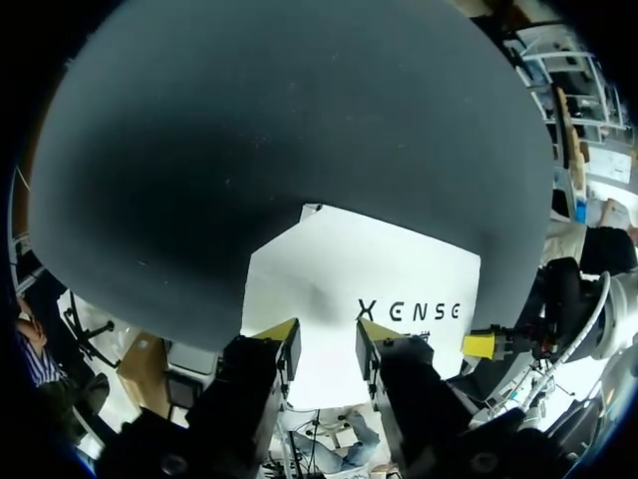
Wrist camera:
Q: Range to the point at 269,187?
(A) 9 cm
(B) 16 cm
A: (B)
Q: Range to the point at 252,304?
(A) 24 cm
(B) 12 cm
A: (B)
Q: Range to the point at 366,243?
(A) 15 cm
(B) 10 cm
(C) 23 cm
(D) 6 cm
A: (A)
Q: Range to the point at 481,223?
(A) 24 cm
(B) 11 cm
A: (A)
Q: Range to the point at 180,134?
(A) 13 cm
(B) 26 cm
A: (A)
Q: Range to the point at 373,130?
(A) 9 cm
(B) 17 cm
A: (B)
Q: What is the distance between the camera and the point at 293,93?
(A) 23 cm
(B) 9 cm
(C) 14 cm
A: (C)
